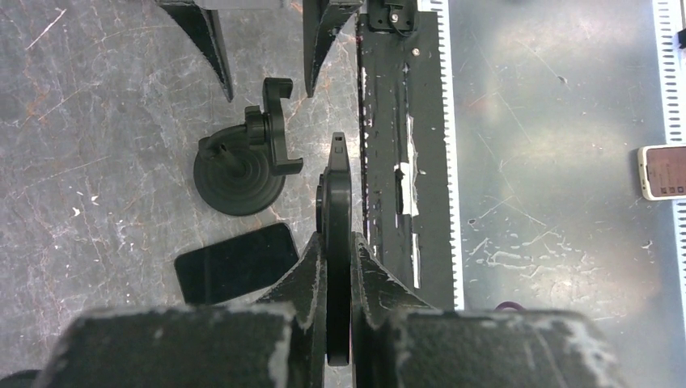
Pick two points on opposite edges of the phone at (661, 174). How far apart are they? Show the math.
Real span ~ 8.0 cm
Edge pixels: (661, 145), (661, 199)
Span in pixels = 199 - 145 = 54 px
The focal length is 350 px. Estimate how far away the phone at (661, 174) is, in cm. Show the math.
Distance = focal length * real span / span in pixels = 350 * 8.0 / 54 = 51.9 cm
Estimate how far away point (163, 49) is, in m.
0.447
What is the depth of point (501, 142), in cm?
49.3
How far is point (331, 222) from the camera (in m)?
0.104
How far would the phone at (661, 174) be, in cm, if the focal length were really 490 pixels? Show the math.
Distance = focal length * real span / span in pixels = 490 * 8.0 / 54 = 72.6 cm
